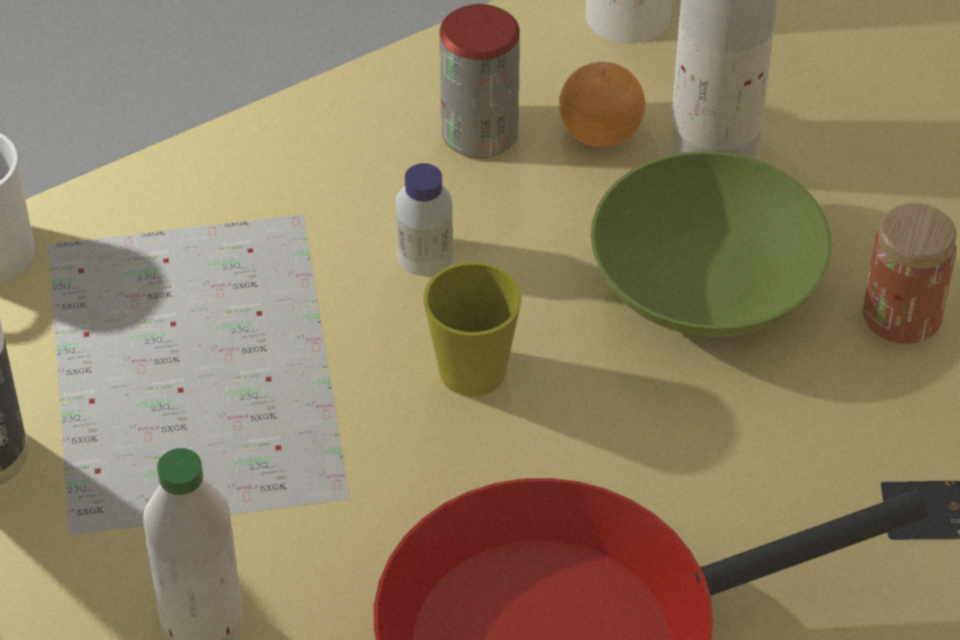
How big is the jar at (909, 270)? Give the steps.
Real size: about 11.4 cm
Edge pixels: (896, 342), (923, 204)
Apparent size = sqrt((923 - 896)^2 + (342 - 204)^2) = 141 px
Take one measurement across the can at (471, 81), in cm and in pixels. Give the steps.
Real size: about 6.4 cm
Edge pixels: (440, 81), (518, 81)
Apparent size = 518 - 440 = 78 px
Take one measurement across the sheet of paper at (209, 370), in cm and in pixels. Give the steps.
Real size: about 20.9 cm
Edge pixels: (59, 389), (325, 356)
Apparent size = sqrt((325 - 59)^2 + (389 - 356)^2) = 268 px
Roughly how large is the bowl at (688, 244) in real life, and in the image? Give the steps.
Real size: about 19.0 cm
Edge pixels: (592, 244), (831, 244)
Apparent size = 831 - 592 = 239 px
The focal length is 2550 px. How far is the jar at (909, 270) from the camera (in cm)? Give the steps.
Distance = focal length * real size / apparent size = 2550 * 11.4 / 141 = 206.2 cm
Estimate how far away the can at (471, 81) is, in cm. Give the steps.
Distance = focal length * real size / apparent size = 2550 * 6.4 / 78 = 209.2 cm
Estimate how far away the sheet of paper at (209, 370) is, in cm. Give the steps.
Distance = focal length * real size / apparent size = 2550 * 20.9 / 268 = 198.9 cm
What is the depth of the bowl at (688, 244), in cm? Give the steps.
Distance = focal length * real size / apparent size = 2550 * 19.0 / 239 = 202.7 cm
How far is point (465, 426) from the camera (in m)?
1.97
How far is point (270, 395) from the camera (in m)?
1.99
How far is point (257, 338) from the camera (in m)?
2.02
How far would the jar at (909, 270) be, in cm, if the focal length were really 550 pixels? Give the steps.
Distance = focal length * real size / apparent size = 550 * 11.4 / 141 = 44.5 cm
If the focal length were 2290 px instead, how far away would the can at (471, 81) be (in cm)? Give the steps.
Distance = focal length * real size / apparent size = 2290 * 6.4 / 78 = 187.9 cm
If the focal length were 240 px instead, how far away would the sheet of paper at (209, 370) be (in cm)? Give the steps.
Distance = focal length * real size / apparent size = 240 * 20.9 / 268 = 18.7 cm
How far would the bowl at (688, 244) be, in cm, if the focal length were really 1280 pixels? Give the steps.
Distance = focal length * real size / apparent size = 1280 * 19.0 / 239 = 101.8 cm
